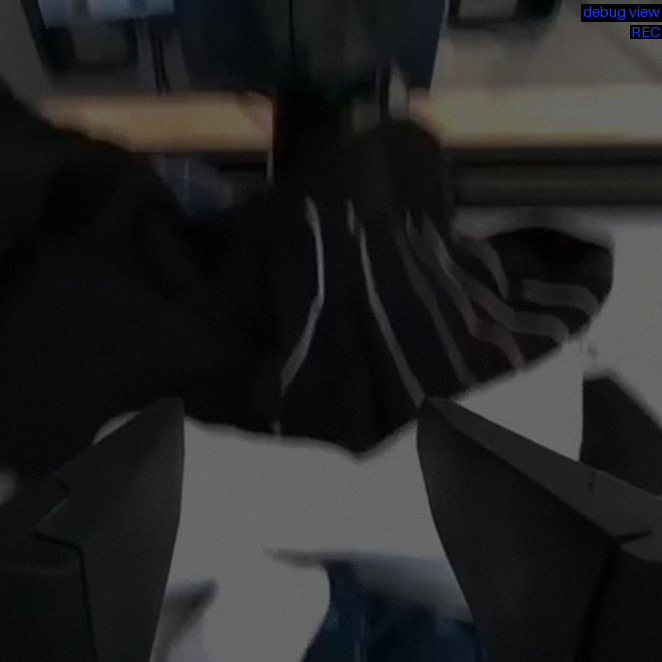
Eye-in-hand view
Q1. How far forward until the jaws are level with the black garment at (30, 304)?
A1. 8.6 cm

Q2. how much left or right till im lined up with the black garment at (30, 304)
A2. Left by 8.0 cm

